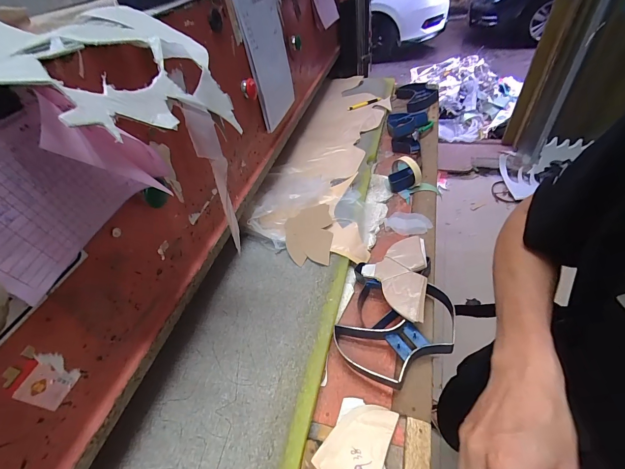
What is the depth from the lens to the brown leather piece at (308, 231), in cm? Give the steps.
Edge pixels: (322, 203), (322, 265)
Physical size across the line of sight ≈ 13.5 cm
Size in the image = 265 - 203 = 62 px
Focal length ≈ 300 px
Depth = focal length * physical size / size in the image = 300 * 13.5 / 62 = 65.3 cm
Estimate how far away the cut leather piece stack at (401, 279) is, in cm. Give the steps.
Edge pixels: (413, 236), (413, 322)
Physical size across the line of sight ≈ 15.4 cm
Size in the image = 322 - 236 = 86 px
Depth = focal length * physical size / size in the image = 300 * 15.4 / 86 = 53.7 cm
